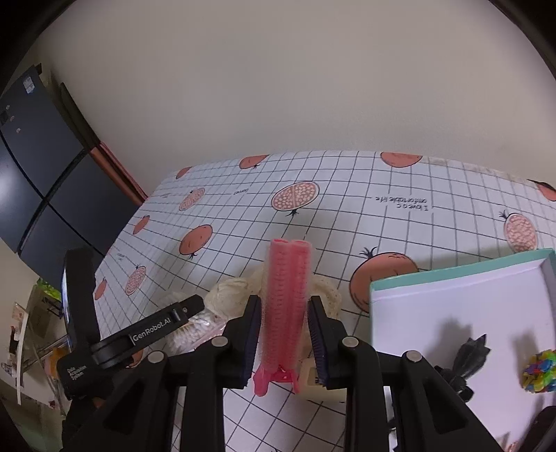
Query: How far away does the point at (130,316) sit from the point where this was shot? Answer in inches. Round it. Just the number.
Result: 12
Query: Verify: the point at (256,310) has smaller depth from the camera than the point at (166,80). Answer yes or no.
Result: Yes.
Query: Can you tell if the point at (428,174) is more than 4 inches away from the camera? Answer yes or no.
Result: Yes.
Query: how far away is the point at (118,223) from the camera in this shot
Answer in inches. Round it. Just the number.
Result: 45
